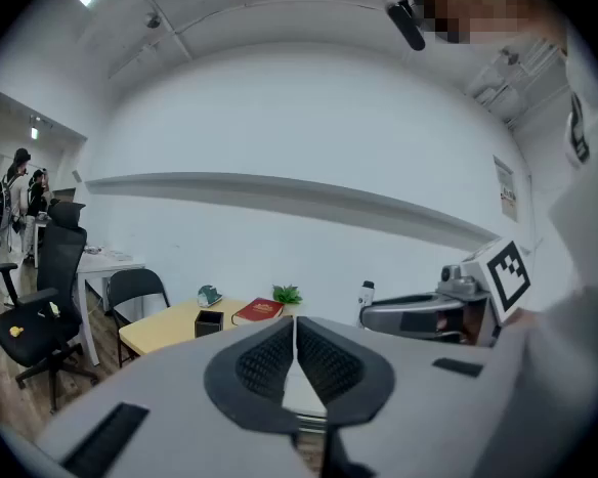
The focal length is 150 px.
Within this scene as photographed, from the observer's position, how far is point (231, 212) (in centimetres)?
95.8

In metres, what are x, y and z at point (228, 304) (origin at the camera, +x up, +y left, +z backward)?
(-0.391, 0.415, -0.828)

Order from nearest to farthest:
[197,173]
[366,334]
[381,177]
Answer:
[366,334] < [381,177] < [197,173]

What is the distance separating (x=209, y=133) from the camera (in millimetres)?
839

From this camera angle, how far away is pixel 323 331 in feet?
0.269

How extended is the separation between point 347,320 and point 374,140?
1.106m

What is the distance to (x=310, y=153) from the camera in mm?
784

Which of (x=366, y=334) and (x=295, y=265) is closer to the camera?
(x=366, y=334)

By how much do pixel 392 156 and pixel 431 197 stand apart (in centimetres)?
33.6

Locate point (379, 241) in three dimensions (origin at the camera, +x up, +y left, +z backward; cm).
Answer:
(-1.2, -50.0, -90.3)

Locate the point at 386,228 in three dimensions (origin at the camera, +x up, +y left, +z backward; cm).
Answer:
(6.5, -55.2, -90.4)

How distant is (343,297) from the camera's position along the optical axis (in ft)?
2.934

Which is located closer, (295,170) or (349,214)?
(295,170)

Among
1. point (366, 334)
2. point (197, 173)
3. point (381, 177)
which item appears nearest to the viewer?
point (366, 334)

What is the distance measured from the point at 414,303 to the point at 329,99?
3.874ft

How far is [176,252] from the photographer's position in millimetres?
967

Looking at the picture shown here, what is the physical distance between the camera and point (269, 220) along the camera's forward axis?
94.1 centimetres

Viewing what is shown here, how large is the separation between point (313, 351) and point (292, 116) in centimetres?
109.8

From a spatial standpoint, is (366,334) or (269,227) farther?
(269,227)

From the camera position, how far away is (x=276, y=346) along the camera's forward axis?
0.079 metres

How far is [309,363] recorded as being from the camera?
0.271ft

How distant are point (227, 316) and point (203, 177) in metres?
0.891

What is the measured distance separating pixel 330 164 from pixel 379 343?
85.5cm
